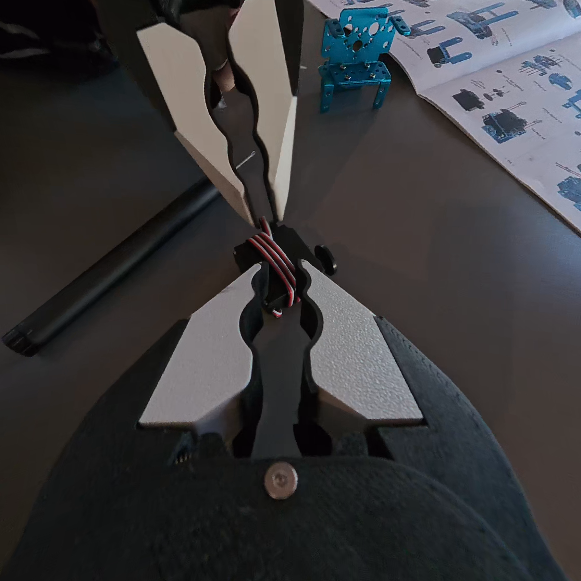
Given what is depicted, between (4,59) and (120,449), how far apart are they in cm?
38.9

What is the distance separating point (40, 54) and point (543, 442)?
1.569 feet

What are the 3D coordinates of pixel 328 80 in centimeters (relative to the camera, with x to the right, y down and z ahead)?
(3.1, -17.4, 22.8)

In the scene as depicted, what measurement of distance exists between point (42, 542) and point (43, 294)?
165 mm

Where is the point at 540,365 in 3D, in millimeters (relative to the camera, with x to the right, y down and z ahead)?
(148, 44, 167)

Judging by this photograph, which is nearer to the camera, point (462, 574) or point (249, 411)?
point (462, 574)

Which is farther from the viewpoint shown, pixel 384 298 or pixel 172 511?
pixel 384 298

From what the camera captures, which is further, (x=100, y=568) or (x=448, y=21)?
(x=448, y=21)

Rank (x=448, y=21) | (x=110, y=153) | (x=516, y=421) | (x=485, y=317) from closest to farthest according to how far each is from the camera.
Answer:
(x=516, y=421), (x=485, y=317), (x=110, y=153), (x=448, y=21)

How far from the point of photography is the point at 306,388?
0.250ft

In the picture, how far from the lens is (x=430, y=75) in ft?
0.883

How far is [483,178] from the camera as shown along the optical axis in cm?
22.6

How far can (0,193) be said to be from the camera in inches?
7.51

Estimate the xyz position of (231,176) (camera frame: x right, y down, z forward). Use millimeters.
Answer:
(-32, -61, 147)

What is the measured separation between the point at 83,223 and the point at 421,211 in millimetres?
241

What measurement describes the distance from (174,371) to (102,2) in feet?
0.525

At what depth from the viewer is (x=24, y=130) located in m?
0.215

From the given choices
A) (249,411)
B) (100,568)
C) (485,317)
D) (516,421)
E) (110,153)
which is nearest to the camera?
(100,568)

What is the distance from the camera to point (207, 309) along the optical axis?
9.9 centimetres

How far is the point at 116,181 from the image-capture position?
20.1 centimetres

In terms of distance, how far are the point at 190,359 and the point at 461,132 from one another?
29.5 centimetres

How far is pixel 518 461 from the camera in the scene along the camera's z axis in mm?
146

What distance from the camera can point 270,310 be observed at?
0.510ft
